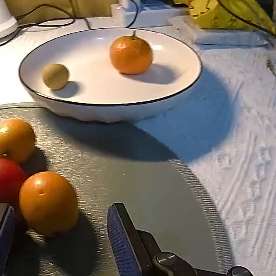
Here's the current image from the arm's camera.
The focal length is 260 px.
**Question:** Say the depth of the spot at pixel 193,271.
[1] 76 millimetres [2] 29 millimetres [3] 47 millimetres [4] 18 millimetres
**Answer:** [1] 76 millimetres

**Question:** How much further away from here is the small brown fruit near 56,76 than the spot at pixel 219,239?
[1] 23 millimetres [2] 80 millimetres [3] 148 millimetres [4] 43 millimetres
**Answer:** [2] 80 millimetres

**Question:** Which sits further from the lens, the white bowl near 168,103 or the spot at pixel 189,1?
[1] the white bowl near 168,103 [2] the spot at pixel 189,1
**Answer:** [2] the spot at pixel 189,1

**Question:** Is the spot at pixel 137,216 at a shallower depth than the spot at pixel 254,2?
[1] No [2] Yes
**Answer:** [2] Yes

**Question:** Which lies at a shorter distance from the camera: the spot at pixel 152,267 or the spot at pixel 132,4?
[1] the spot at pixel 132,4 [2] the spot at pixel 152,267
**Answer:** [2] the spot at pixel 152,267

**Question:** What's the as-the-crow-flies distance from the small brown fruit near 56,76 to the white bowl near 168,103?
[1] 55 millimetres [2] 105 millimetres
**Answer:** [2] 105 millimetres

**Question:** how far is the spot at pixel 189,1 from the spot at pixel 137,216 in real life
[1] 332 millimetres [2] 657 millimetres [3] 168 millimetres [4] 1301 millimetres
**Answer:** [1] 332 millimetres

